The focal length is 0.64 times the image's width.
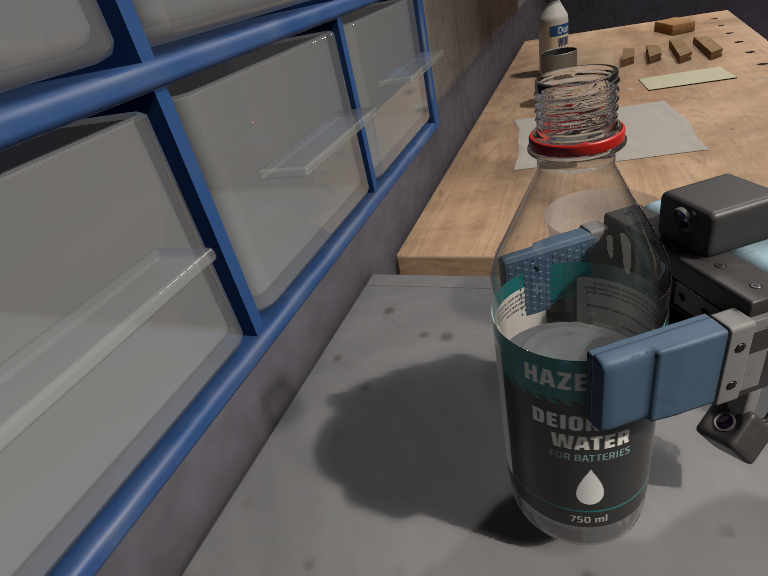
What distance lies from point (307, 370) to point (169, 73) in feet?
1.28

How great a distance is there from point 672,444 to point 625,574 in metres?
0.10

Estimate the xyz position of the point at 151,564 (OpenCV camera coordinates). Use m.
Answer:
(-0.144, 0.171, 0.311)

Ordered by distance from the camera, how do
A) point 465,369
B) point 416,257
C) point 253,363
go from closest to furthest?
point 253,363 → point 465,369 → point 416,257

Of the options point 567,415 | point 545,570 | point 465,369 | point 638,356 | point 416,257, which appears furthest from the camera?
point 416,257

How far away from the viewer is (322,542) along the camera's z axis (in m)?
0.33

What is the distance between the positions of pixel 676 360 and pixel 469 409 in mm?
224

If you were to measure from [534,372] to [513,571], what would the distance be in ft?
0.48

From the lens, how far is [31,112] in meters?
0.08

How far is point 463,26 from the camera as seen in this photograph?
0.99 meters

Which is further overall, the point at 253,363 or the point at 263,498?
the point at 263,498

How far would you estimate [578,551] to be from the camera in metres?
0.29

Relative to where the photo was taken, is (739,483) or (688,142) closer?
(739,483)

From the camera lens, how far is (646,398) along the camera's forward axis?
202mm

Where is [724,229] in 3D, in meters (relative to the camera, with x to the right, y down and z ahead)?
(0.143, -0.025, 0.211)

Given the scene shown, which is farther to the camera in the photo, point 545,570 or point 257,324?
point 545,570

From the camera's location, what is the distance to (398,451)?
14.94 inches

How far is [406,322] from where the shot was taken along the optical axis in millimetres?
512

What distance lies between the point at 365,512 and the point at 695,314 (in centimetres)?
23.9

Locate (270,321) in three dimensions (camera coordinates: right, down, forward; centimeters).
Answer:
(-3.3, 1.0, 14.8)

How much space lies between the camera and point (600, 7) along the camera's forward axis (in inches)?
105.06

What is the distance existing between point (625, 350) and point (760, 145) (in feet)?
2.46

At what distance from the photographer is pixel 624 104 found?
39.74 inches
